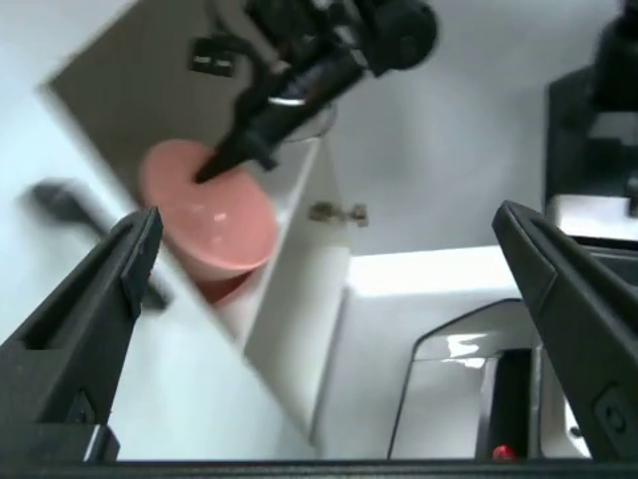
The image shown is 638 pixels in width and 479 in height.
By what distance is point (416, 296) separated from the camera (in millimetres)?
900

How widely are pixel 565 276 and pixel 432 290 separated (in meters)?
0.827

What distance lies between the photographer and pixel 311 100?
0.417 metres

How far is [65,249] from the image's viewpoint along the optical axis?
0.212 metres

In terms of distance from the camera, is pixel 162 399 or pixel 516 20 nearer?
pixel 162 399

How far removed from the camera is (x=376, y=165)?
69.1cm

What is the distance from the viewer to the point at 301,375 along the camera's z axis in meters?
0.698

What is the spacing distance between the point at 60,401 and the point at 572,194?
1.437ft

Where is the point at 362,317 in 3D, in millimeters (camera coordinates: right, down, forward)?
(87, 157, 884)

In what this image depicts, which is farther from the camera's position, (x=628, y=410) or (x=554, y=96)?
(x=554, y=96)

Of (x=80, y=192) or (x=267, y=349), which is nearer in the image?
(x=80, y=192)

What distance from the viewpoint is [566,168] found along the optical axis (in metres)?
0.428

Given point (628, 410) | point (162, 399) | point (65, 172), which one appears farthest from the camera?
point (162, 399)

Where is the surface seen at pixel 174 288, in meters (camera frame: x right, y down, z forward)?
(-0.100, 0.034, 0.301)

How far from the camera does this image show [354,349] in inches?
33.05

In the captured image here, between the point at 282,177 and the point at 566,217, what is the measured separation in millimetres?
339

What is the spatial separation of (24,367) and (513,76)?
2.034 ft

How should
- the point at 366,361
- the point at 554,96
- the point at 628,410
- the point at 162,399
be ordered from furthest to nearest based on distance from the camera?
the point at 366,361 → the point at 554,96 → the point at 162,399 → the point at 628,410

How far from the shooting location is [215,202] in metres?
0.469

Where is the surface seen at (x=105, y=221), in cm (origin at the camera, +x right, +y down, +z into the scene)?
(-11.5, -1.0, 23.3)

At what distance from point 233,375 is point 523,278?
31.3cm

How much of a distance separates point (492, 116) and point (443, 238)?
0.834ft

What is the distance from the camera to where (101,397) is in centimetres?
8.7
